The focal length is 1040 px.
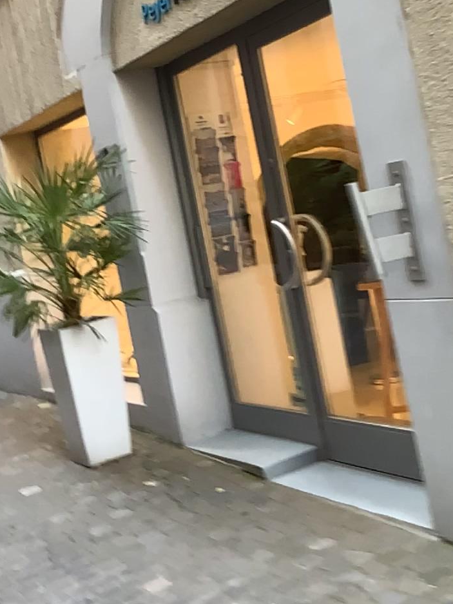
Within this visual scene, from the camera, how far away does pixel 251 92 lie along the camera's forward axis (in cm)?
457

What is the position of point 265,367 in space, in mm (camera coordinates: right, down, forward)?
(189, 311, 5032)

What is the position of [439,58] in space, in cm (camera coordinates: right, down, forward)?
(64, -73, 309)

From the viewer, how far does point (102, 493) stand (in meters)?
4.84

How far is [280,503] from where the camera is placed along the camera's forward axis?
14.1ft

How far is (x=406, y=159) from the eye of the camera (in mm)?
3330

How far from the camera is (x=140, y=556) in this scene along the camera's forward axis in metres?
3.96

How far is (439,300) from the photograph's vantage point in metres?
3.38

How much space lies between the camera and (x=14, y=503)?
4857mm

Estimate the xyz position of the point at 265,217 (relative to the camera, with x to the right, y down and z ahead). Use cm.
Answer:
(18, -38, 470)

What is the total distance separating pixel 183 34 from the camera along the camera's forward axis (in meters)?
4.45

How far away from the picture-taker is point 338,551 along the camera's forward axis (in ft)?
12.0
